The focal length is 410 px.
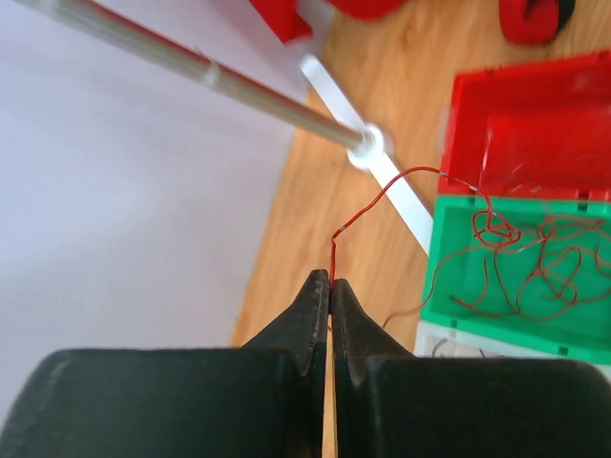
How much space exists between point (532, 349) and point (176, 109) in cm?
45.9

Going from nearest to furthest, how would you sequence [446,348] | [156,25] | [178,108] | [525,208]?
[525,208] < [446,348] < [156,25] < [178,108]

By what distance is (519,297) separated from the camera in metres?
0.391

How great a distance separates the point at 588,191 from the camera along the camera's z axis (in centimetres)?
30.2

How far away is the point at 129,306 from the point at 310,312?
0.507 metres

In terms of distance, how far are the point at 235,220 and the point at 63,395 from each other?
1.950 ft

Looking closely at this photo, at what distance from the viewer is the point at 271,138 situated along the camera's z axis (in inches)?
24.39

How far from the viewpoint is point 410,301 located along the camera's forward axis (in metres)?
0.477

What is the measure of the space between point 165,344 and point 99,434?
623 millimetres

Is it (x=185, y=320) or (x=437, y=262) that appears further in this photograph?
(x=185, y=320)

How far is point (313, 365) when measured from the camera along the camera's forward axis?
72 mm

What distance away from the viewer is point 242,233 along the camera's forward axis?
2.094ft

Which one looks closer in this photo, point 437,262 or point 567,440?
point 567,440

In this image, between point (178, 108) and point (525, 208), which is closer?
point (525, 208)

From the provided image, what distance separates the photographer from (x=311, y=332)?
0.091 m

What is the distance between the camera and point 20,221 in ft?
1.437

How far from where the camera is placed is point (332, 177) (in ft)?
1.905

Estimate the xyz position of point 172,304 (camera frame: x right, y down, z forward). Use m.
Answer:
(-0.187, 0.107, 0.592)

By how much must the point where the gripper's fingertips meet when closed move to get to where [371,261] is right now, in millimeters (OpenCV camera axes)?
(75, 22, 371)

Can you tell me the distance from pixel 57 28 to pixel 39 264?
243 mm

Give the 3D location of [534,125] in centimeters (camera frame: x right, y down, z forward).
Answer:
(23.3, -10.6, 40.4)

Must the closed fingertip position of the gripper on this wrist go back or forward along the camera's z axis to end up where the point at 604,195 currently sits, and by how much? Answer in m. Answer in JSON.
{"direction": "forward", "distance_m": 0.146}

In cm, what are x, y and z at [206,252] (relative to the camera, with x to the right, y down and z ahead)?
(-14.1, 3.4, 60.5)

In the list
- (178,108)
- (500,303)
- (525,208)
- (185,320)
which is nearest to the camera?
(525,208)

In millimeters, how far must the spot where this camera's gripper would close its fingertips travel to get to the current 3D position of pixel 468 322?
250

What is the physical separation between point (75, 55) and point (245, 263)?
0.355 meters

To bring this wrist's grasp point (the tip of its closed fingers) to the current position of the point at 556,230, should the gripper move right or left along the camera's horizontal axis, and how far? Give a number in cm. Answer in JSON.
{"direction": "right", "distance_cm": 22.4}
